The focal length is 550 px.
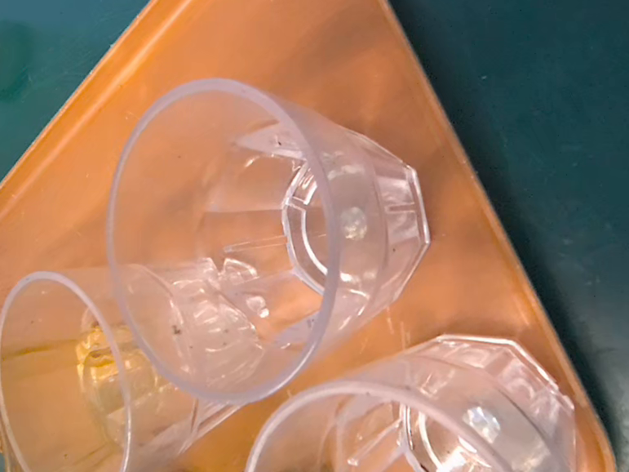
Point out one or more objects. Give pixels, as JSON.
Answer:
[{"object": "corner glass", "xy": [444, 465]}]

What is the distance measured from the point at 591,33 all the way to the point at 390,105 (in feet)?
0.235

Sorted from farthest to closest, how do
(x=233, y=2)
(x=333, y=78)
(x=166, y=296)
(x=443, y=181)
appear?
1. (x=233, y=2)
2. (x=333, y=78)
3. (x=443, y=181)
4. (x=166, y=296)

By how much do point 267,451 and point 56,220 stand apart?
257 millimetres

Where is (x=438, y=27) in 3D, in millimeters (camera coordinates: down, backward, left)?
(-73, -208, -46)

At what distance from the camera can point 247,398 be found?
0.147 m

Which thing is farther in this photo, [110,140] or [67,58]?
[67,58]

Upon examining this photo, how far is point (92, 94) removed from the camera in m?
0.310

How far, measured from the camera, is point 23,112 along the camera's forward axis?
0.363 m

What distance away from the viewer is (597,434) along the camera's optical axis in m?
0.177

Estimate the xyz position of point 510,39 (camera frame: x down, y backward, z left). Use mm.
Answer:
(-64, -195, -68)

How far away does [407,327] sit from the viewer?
0.220 meters

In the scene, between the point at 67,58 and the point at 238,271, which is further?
the point at 67,58

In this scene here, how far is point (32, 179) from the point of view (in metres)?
0.357

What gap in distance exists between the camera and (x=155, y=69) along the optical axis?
0.289 meters

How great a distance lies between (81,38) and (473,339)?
272 millimetres

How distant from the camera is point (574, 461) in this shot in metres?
0.184

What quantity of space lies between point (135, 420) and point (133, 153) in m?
0.081
